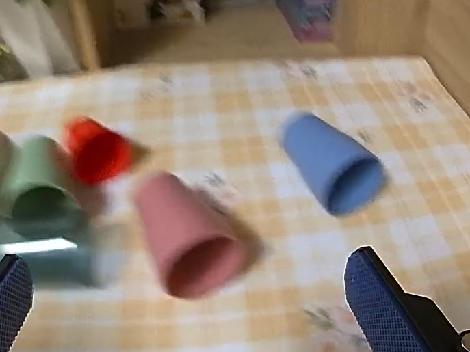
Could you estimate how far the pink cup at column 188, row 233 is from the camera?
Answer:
31.9 cm
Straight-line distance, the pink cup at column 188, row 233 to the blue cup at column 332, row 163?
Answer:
15.5 cm
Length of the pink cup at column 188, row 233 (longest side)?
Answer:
12.1 cm
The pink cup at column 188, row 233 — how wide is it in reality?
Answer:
6.4 cm
